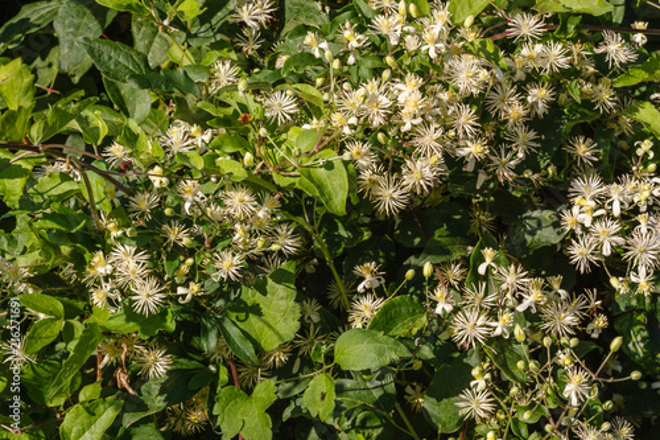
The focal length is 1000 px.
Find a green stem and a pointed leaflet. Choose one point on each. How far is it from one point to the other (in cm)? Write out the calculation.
Green stem: pixel (328, 259), depth ≈ 55.7 cm
Pointed leaflet: pixel (269, 308), depth ≈ 53.3 cm
Offset in the image plane ≈ 4.0 cm
Depth offset = 55.7 - 53.3 = 2.4 cm
Straight-line distance = √(offset in the image plane² + depth offset²) = √(4.0² + 2.4²) = 4.7 cm
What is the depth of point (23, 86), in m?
0.561
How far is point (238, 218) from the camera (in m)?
0.531
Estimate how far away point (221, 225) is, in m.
0.530
